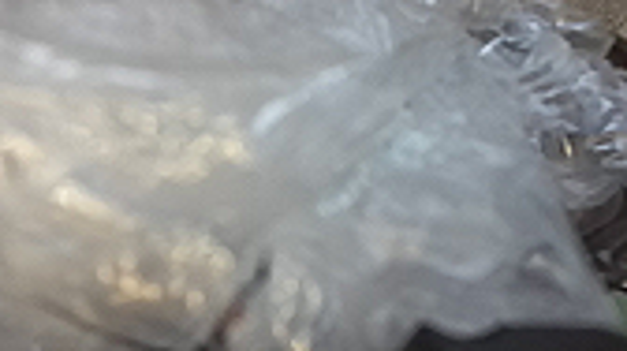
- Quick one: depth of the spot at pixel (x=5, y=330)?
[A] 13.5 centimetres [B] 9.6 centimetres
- [B]
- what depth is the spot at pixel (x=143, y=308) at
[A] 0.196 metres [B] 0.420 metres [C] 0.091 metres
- [C]
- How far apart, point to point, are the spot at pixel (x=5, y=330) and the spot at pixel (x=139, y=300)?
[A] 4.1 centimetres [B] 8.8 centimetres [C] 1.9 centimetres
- [A]
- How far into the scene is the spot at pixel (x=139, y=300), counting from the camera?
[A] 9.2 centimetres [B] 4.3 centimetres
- [A]
